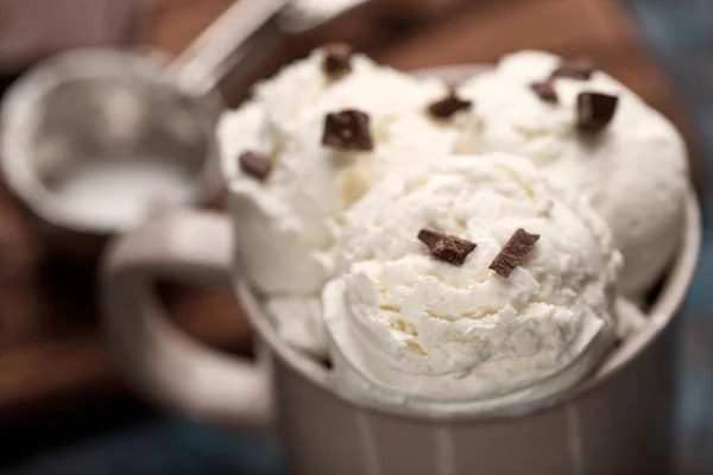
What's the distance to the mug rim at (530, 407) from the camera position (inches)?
Around 11.6 inches
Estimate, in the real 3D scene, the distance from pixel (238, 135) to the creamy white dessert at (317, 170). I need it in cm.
Around 2.2 centimeters
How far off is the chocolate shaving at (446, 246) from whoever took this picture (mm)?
Around 286 millimeters
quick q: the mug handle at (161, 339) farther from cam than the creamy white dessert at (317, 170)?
Yes
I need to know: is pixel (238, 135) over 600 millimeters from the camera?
No
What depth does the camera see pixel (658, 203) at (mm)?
Around 310 millimeters
